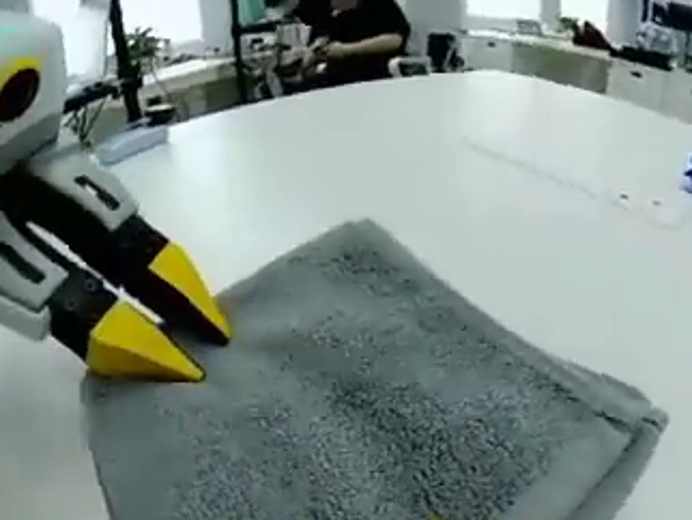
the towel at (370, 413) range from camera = 6 inches
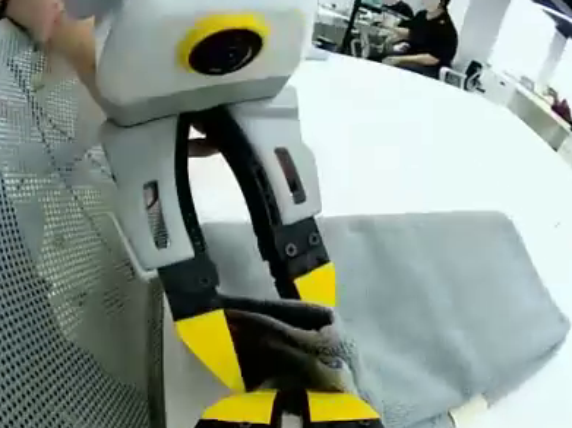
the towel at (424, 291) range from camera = 9 inches
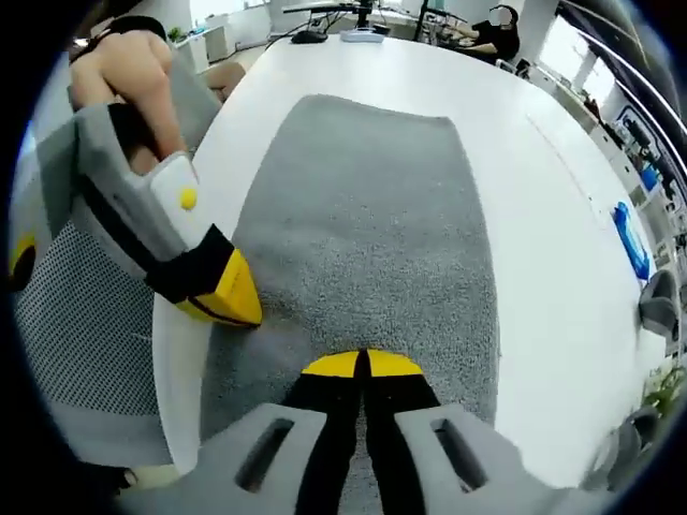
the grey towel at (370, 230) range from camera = 6 inches
